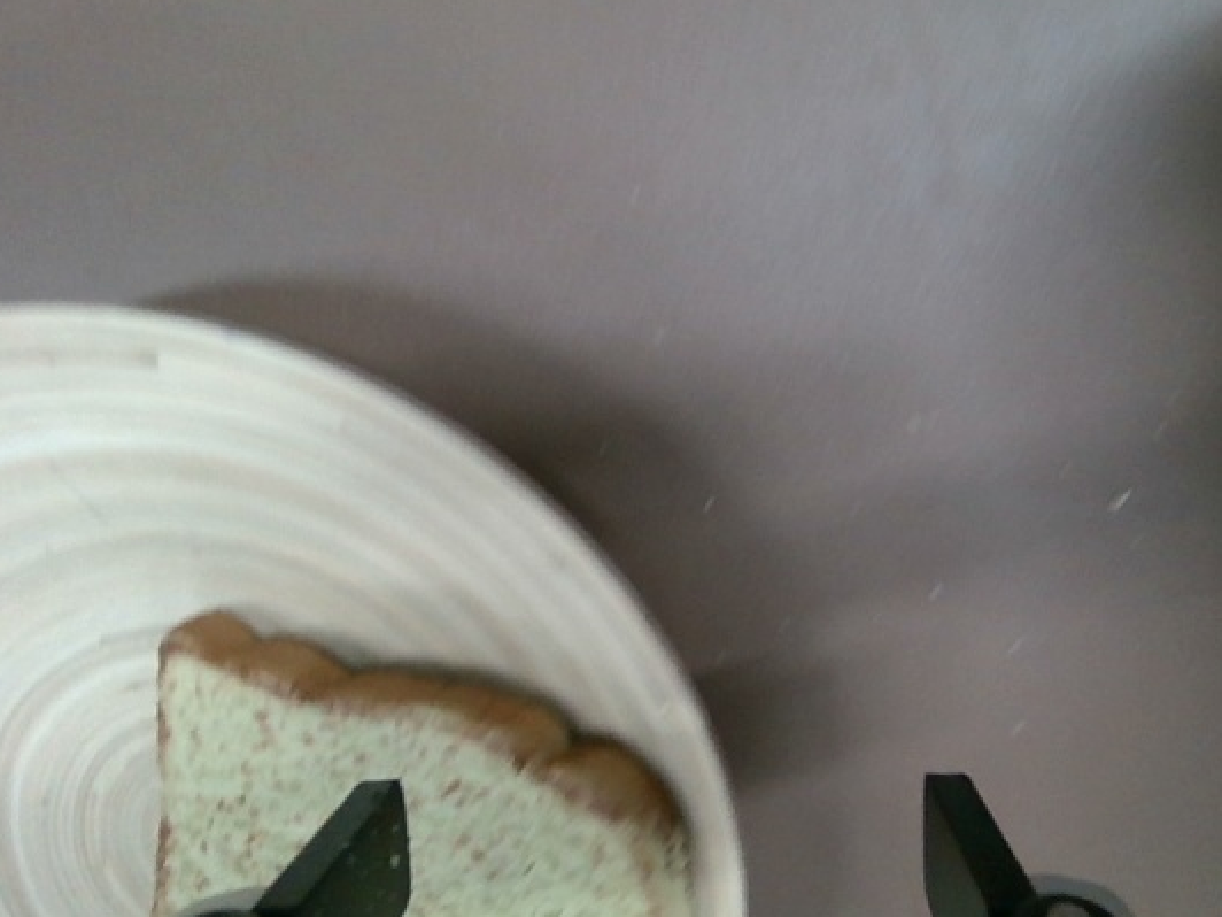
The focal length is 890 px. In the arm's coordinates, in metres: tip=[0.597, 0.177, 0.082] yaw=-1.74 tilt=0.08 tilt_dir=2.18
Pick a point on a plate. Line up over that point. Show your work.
Plate: at (180, 467)
Going straight down, the gripper lands at: (686, 698)
Gap right in the image ≈ -0.121 m
Gap up in the image ≈ 0.052 m
Image right, in the arm's axes = (cos(yaw), sin(yaw)) = (cos(-1.74), sin(-1.74)) = (-0.168, -0.986)
Image up, in the arm's axes = (-sin(yaw), cos(yaw)) = (0.986, -0.168)
Move = gap right × image right + gap up × image up = -0.121 × (-0.168, -0.986) + 0.052 × (0.986, -0.168) = (0.072, 0.111) m
New position = tip + move = (0.597, 0.177) + (0.072, 0.111) = (0.669, 0.288) m
Distance to move = √(0.072² + 0.111²) = 0.132 m
Lined up before the move (within 0.02 m)? 0.132 ≥ 0.02, so no
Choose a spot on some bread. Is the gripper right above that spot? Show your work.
Bread: at (552, 904)
Going straight down, the gripper lands at: (686, 698)
Gap right in the image ≈ -0.032 m
Gap up in the image ≈ -0.050 m
Image right, in the arm's axes = (cos(yaw), sin(yaw)) = (cos(-1.74), sin(-1.74)) = (-0.168, -0.986)
Image up, in the arm's axes = (-sin(yaw), cos(yaw)) = (0.986, -0.168)
Move = gap right × image right + gap up × image up = -0.032 × (-0.168, -0.986) + (-0.050) × (0.986, -0.168) = (-0.044, 0.040) m
New position = tip + move = (0.597, 0.177) + (-0.044, 0.040) = (0.553, 0.217) m
Distance to move = √((-0.044)² + 0.040²) = 0.059 m
Lined up (within 0.02 m)? 0.059 ≥ 0.02, so no
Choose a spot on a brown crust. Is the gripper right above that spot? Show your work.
Brown crust: at (598, 775)
Going straight down, the gripper lands at: (686, 698)
Gap right in the image ≈ -0.020 m
Gap up in the image ≈ -0.018 m
Image right, in the arm's axes = (cos(yaw), sin(yaw)) = (cos(-1.74), sin(-1.74)) = (-0.168, -0.986)
Image up, in the arm's axes = (-sin(yaw), cos(yaw)) = (0.986, -0.168)
Move = gap right × image right + gap up × image up = -0.020 × (-0.168, -0.986) + (-0.018) × (0.986, -0.168) = (-0.014, 0.023) m
New position = tip + move = (0.597, 0.177) + (-0.014, 0.023) = (0.583, 0.200) m
Distance to move = √((-0.014)² + 0.023²) = 0.027 m
Lined up (within 0.02 m)? 0.027 ≥ 0.02, so no
